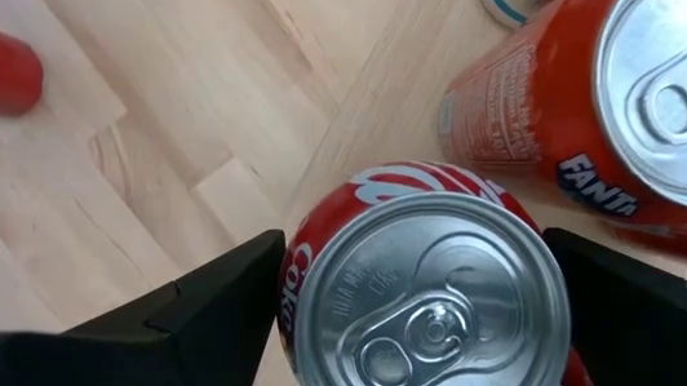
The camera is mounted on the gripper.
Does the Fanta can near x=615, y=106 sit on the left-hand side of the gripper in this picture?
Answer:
No.
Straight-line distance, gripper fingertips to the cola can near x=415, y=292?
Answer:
About 30mm straight-line.
